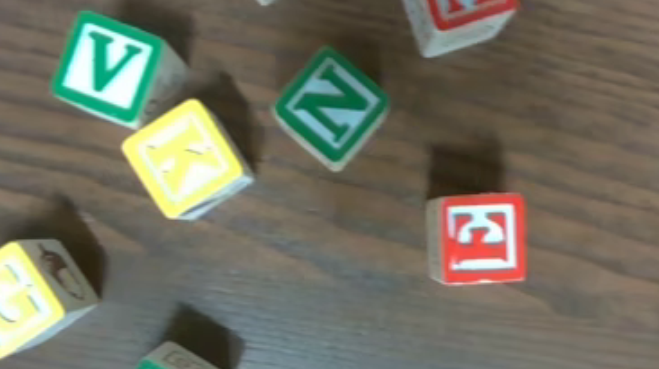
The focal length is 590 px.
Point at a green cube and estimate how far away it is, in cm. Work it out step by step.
Pixel: (119, 76)
Edges: (104, 118), (138, 29)
Apparent size = √((138 - 104)² + (118 - 29)²) = 95 px
True size ≈ 3.1 cm
Depth = focal length · true size / apparent size = 590 · 3.1 / 95 = 19.3 cm
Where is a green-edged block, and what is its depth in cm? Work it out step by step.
Pixel: (332, 107)
Edges: (300, 145), (362, 72)
Apparent size = √((362 - 300)² + (145 - 72)²) = 96 px
True size ≈ 3.2 cm
Depth = focal length · true size / apparent size = 590 · 3.2 / 96 = 19.7 cm
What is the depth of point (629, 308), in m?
0.23
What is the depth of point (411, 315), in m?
0.23
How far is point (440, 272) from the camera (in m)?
0.21
